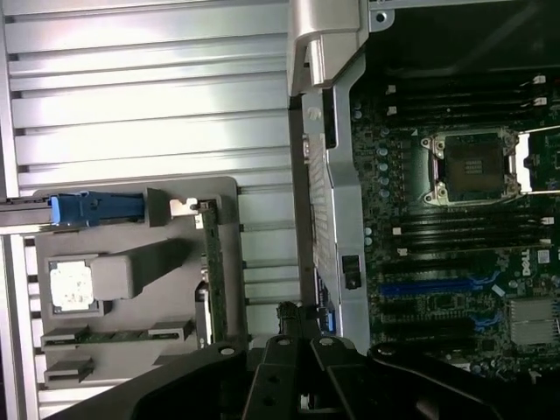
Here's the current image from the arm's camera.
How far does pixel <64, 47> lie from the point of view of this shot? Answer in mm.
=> Roughly 364 mm.
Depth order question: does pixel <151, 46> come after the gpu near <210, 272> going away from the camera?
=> Yep.
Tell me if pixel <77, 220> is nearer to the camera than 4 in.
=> Nope.
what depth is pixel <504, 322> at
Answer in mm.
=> 347 mm.
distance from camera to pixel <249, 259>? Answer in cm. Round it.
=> 37 cm.
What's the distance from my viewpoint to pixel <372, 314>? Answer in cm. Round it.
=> 35 cm.
